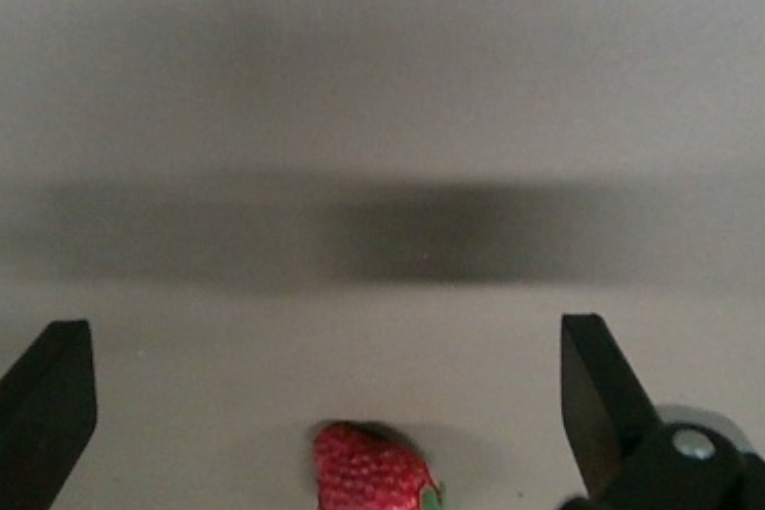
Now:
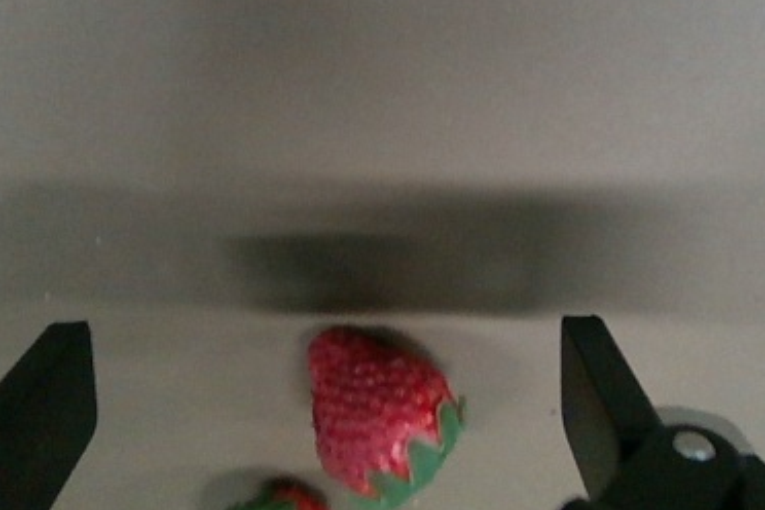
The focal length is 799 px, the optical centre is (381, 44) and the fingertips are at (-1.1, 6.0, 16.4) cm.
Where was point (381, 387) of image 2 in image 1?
[374, 475]
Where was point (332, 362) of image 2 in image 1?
[333, 455]
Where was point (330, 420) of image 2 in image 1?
[332, 504]
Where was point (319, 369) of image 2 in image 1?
[323, 460]
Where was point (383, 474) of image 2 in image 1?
out of view
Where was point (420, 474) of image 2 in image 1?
out of view
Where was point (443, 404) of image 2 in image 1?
[425, 489]
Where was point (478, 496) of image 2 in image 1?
out of view
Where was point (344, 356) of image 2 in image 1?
[343, 450]
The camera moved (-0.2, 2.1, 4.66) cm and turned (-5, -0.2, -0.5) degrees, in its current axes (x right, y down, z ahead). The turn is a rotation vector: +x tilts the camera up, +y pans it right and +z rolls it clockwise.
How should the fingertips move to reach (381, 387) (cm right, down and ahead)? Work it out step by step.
Match in image 1: (374, 475)
Lens distortion: small
Without the rotation = (374, 475) rotated by (5, 0.2, 0.5) degrees = (374, 389)
Disparity in x = 374 − 381 = -7 px, too small to triangulate
Estimated depth ≈ 16.6 cm
Right of the camera = (x − centre x) × depth / focal length = (381 − 381) × 16.6 / 799 = 0.0 cm
Down from the camera = (y − centre y) × depth / focal length = (387 − 44) × 16.6 / 799 = 7.1 cm
Offset = (right, down, depth) − fingertips = (0.0, 7.1, 16.6) − (-1.1, 6.0, 16.4) = (1.1, 1.1, 0.2) cm
If I closed now, would that point be between the fingertips? maybe
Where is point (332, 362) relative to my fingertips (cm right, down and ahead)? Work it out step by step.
Match in image 1: (333, 455)
Lens distortion: small
Without the rotation = (333, 455) rotated by (5, 0.2, 0.5) degrees = (334, 370)
Disparity in y = 370 − 362 = 8 px, too small to triangulate
Estimated depth ≈ 17.3 cm
Right of the camera = (x − centre x) × depth / focal length = (332 − 381) × 17.3 / 799 = -1.1 cm
Down from the camera = (y − centre y) × depth / focal length = (362 − 44) × 17.3 / 799 = 6.9 cm
Offset = (right, down, depth) − fingertips = (-1.1, 6.9, 17.3) − (-1.1, 6.0, 16.4) = (0.0, 0.9, 0.9) cm
If I closed now, would that point be between the fingertips? maybe
